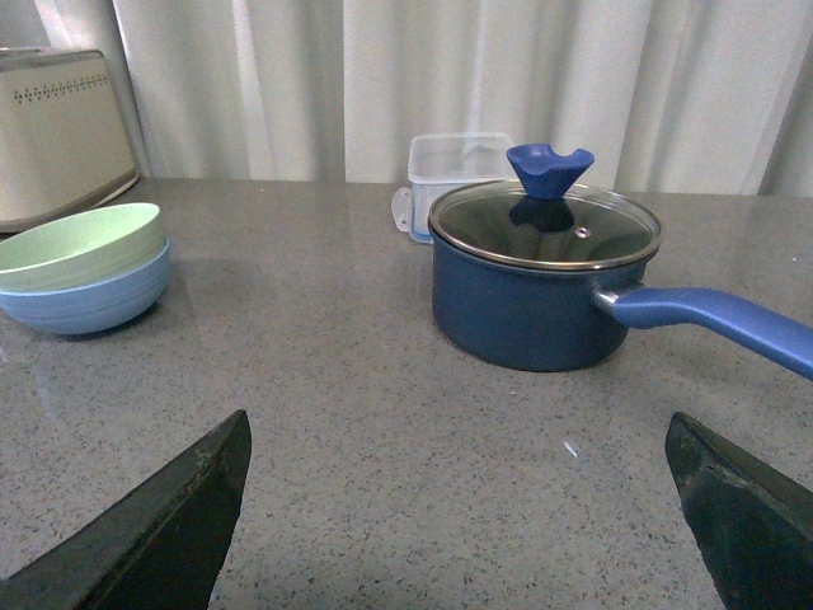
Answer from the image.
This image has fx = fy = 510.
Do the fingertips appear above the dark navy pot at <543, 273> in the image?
No.
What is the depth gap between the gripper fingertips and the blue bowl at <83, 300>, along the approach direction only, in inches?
9.3 in or so.
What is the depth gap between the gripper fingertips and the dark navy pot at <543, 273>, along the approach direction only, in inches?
8.0 in or so.
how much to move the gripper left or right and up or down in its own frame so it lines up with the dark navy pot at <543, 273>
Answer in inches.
Go 2.9 in to the right and 2.6 in down.
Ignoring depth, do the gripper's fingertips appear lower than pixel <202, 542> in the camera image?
No.
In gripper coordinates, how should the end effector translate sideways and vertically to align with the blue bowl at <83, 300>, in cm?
The in-plane displacement from the gripper axis to the blue bowl at <83, 300> amounts to 24.0 cm to the left and 10.3 cm down.
